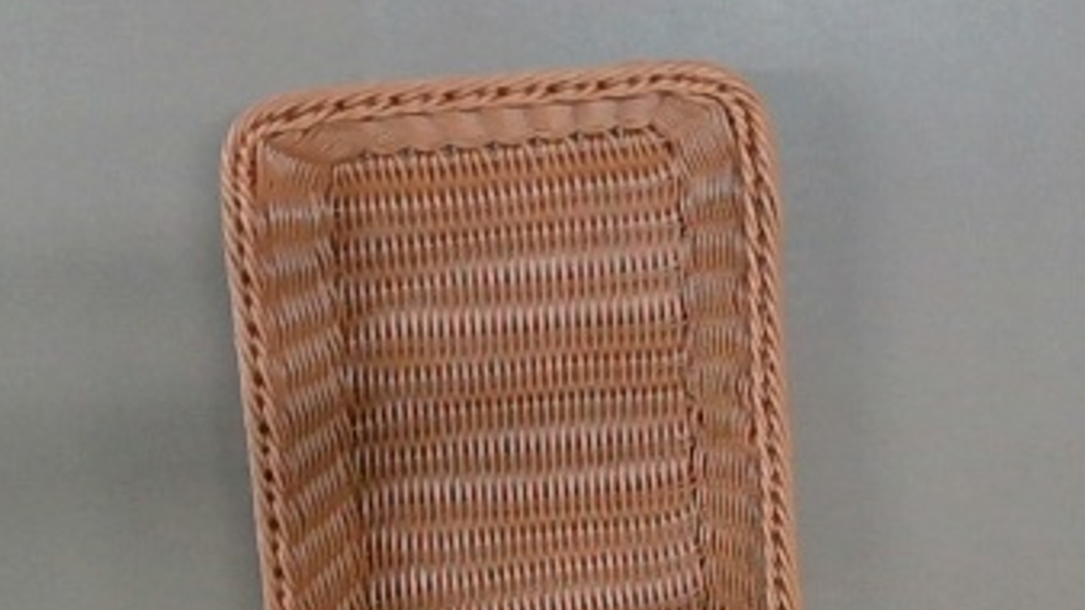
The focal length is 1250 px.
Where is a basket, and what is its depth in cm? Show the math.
Location: (505, 284)
Edges: (252, 460), (784, 418)
Span in pixels = √((784 - 252)² + (460 - 418)²) = 534 px
Real span ≈ 24.3 cm
Distance = focal length · real span / span in pixels = 1250 · 24.3 / 534 = 56.9 cm
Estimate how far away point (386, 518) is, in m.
0.626
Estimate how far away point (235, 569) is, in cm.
63.0
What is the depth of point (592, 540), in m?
0.629
